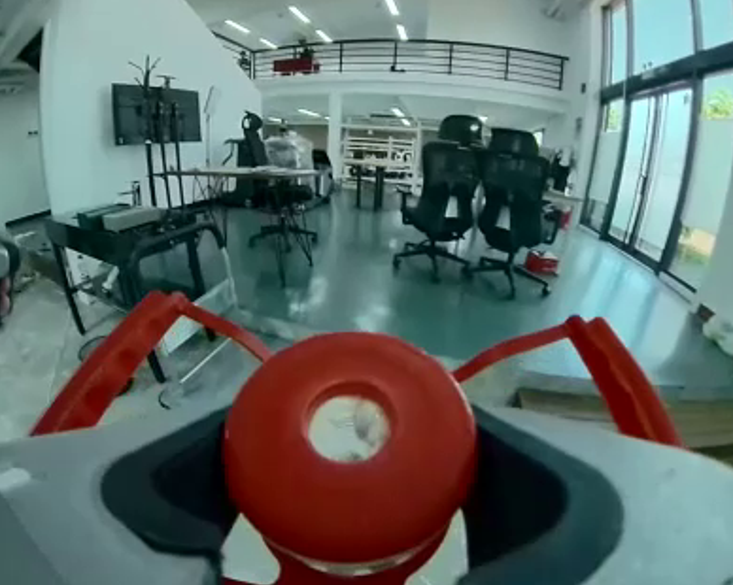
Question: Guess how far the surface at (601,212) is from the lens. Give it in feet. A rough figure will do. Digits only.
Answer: 14

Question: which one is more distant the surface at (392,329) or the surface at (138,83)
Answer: surface at (138,83)

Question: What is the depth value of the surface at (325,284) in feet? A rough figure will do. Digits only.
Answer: 7

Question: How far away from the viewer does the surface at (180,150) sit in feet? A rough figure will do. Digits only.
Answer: 10

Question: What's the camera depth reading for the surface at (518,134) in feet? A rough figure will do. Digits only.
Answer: 5

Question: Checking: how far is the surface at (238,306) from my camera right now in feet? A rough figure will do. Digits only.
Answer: 5

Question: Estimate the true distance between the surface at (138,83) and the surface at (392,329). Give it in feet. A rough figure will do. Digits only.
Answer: 12

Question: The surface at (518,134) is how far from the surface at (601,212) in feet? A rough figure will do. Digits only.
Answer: 14

